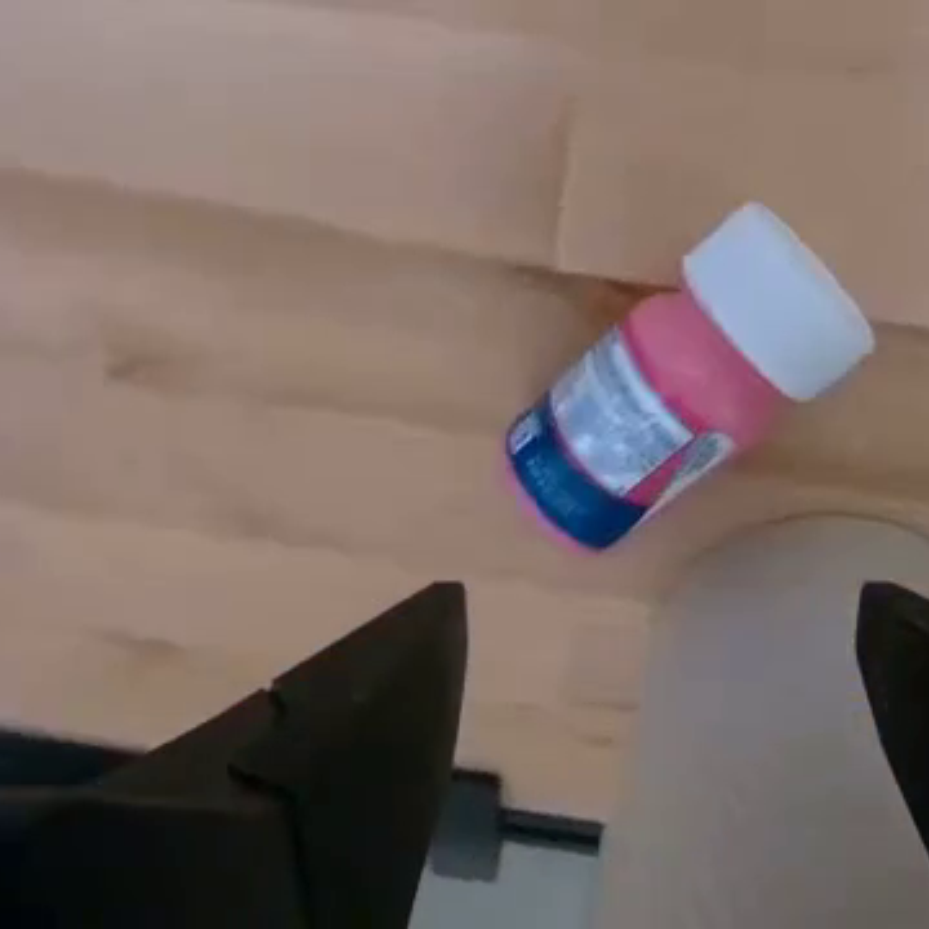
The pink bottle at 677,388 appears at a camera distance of 6in.
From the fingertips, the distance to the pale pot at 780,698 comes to 3in.
